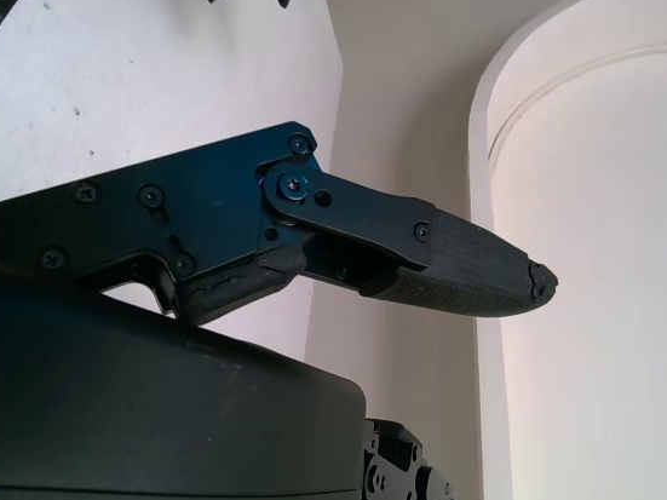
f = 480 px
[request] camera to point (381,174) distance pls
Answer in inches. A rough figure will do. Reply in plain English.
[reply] Point (381,174) sits 35 in from the camera.
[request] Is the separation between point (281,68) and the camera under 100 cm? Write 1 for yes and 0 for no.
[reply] 1
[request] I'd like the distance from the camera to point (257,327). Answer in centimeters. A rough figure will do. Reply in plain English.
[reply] The depth of point (257,327) is 58 cm.
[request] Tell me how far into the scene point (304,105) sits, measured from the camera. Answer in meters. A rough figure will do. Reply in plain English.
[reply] The distance between the lens and point (304,105) is 0.74 m.
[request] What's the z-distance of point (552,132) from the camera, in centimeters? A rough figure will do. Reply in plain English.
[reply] Point (552,132) appears at a camera distance of 87 cm.
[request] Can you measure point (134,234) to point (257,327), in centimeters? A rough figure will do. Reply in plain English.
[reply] A string stretched from point (134,234) to point (257,327) would measure 52 cm.
